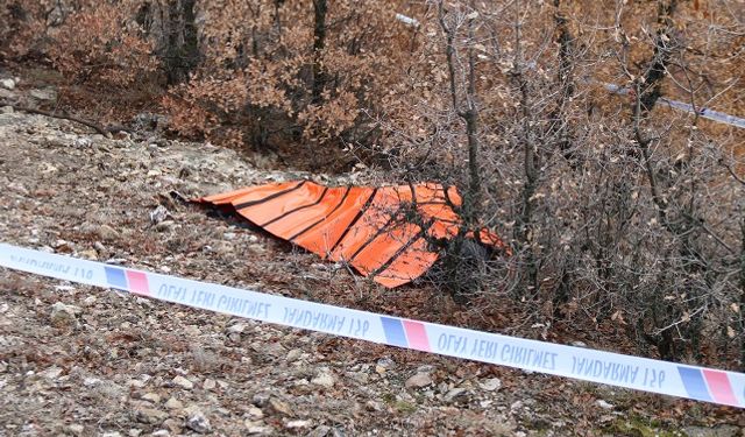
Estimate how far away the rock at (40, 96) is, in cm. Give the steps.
Endpoints: (27, 94), (56, 93)
Physical span ≈ 38.0 cm
Apparent span = √((56 - 27)² + (94 - 93)²) = 29 px
Focal length ≈ 810 px
Depth = focal length · physical span / apparent span = 810 · 38.0 / 29 = 1061.4 cm
